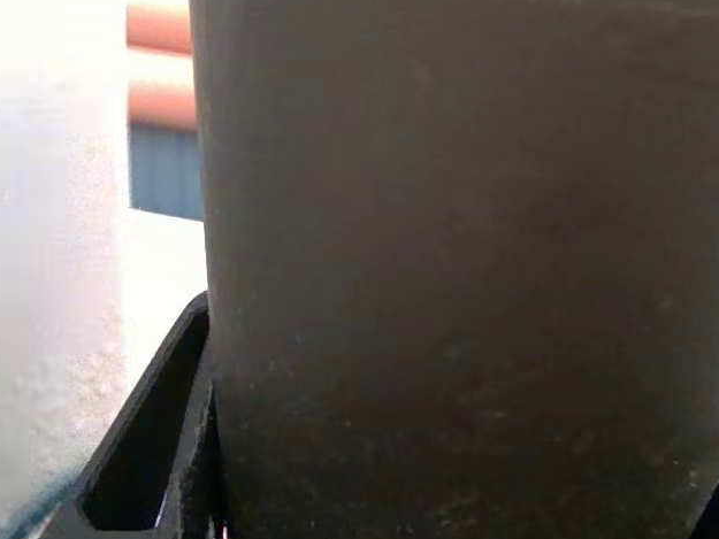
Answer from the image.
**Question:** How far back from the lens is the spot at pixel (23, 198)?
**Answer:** About 122mm from the camera.

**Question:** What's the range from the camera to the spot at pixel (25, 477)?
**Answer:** It's roughly 139mm from the lens.

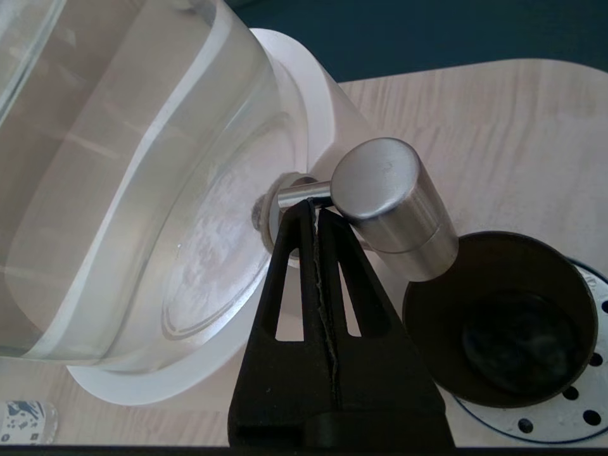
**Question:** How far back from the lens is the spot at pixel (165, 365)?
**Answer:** About 167mm from the camera.

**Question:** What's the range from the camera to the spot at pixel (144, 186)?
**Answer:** It's roughly 139mm from the lens.

